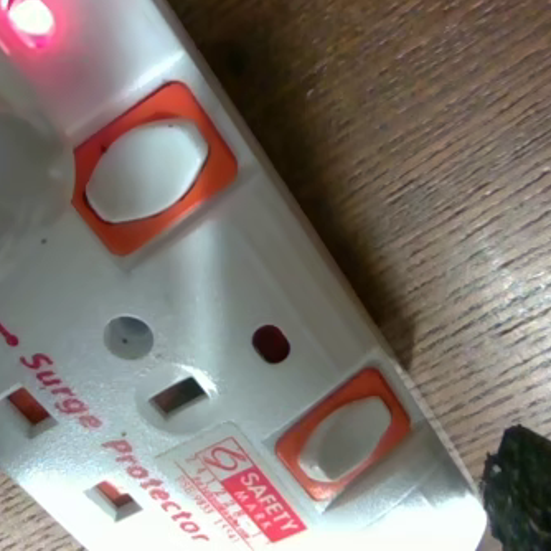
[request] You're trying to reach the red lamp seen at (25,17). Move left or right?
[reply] My answer: left.
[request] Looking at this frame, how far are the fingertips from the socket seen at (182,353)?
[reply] About 26 millimeters.
